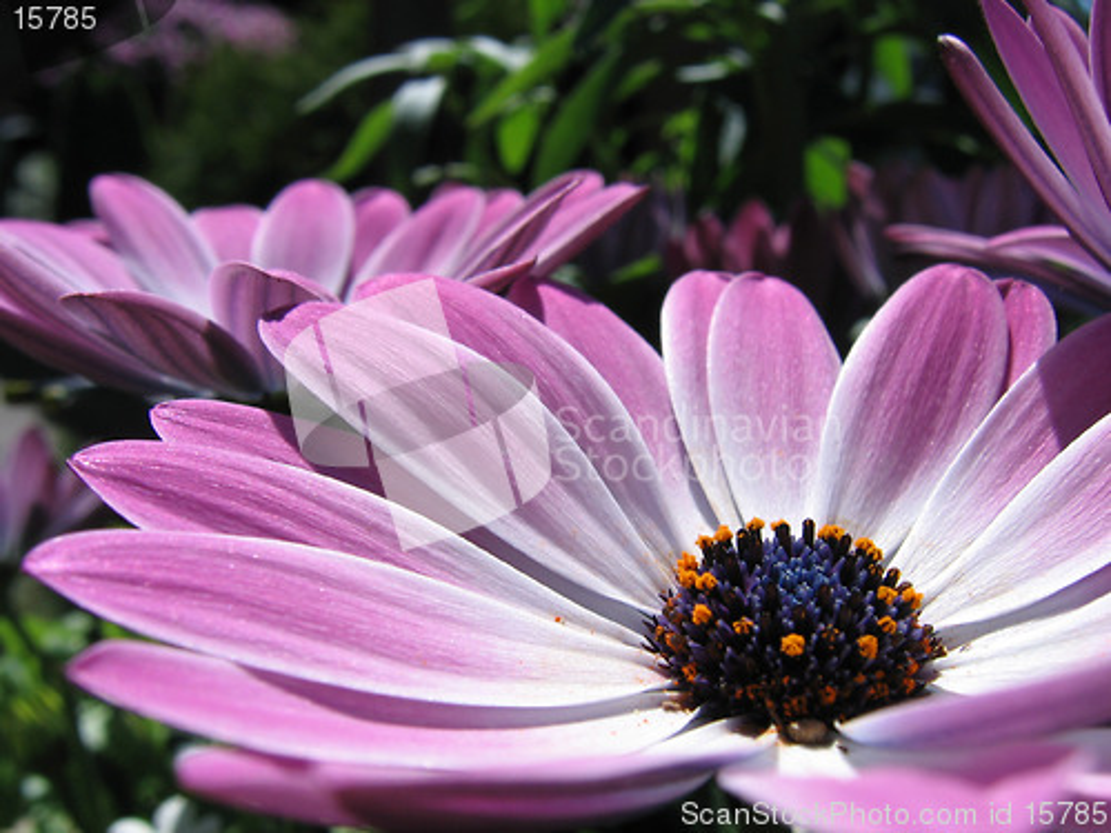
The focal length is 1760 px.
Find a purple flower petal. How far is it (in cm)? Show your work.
Pixel: (336, 620)
Edge pixels: (29, 558), (656, 683)
Size in the image = sqrt((656 - 29)**2 + (683 - 558)**2) = 639 px
Physical size ~ 2.9 cm
Depth = focal length * physical size / size in the image = 1760 * 2.9 / 639 = 8.0 cm
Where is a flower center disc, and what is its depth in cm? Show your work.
Pixel: (792, 629)
Edge pixels: (649, 618), (943, 647)
Size in the image = sqrt((943 - 649)**2 + (647 - 618)**2) = 295 px
Physical size ~ 1.7 cm
Depth = focal length * physical size / size in the image = 1760 * 1.7 / 295 = 10.1 cm
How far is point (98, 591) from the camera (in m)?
0.08
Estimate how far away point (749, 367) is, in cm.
10.2
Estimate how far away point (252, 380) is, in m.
0.11
